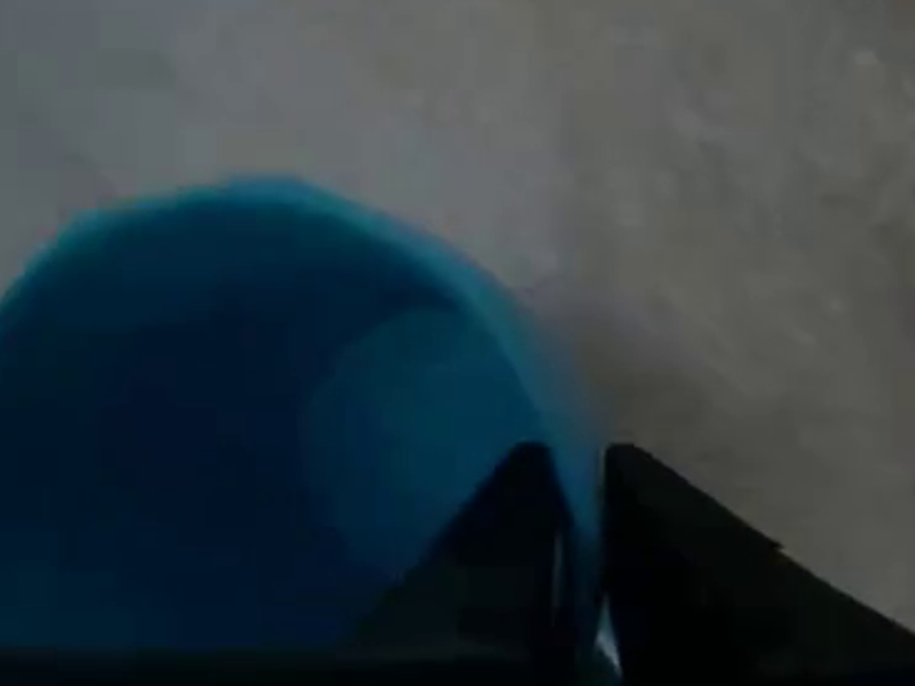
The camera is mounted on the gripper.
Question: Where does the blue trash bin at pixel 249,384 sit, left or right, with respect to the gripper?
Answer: left

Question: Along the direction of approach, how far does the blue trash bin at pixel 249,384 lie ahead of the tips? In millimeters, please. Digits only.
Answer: 41

